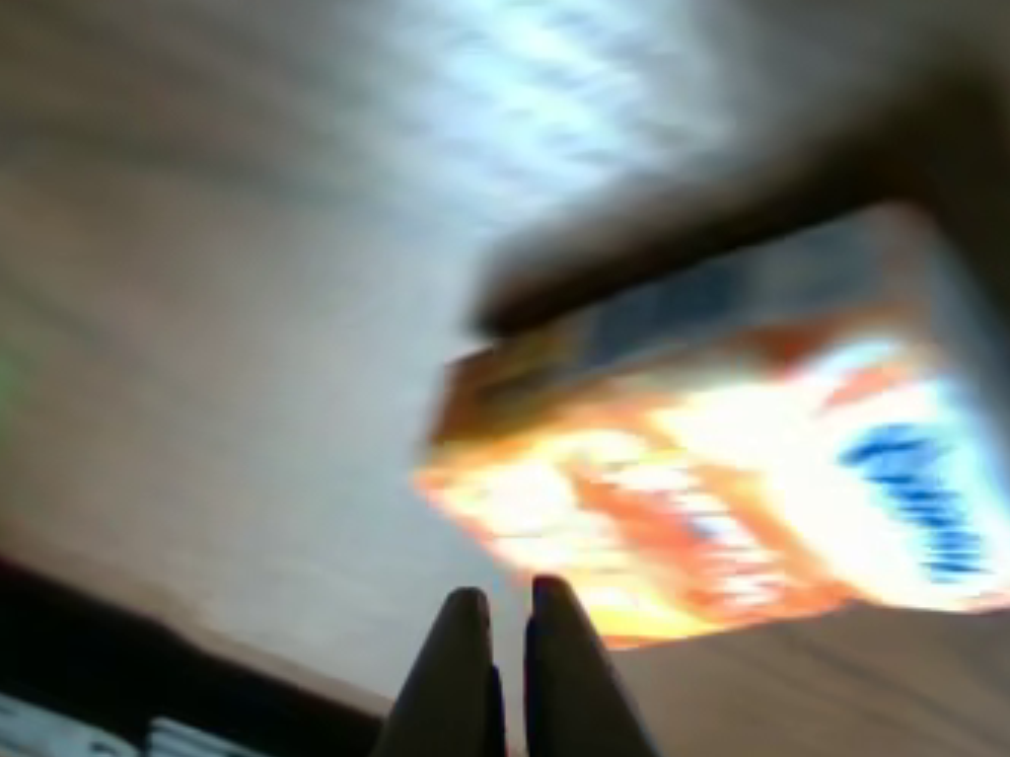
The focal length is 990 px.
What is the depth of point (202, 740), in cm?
28.4
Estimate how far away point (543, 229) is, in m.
0.137
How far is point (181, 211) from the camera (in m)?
0.152
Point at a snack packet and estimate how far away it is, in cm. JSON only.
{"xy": [746, 448], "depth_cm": 11.5}
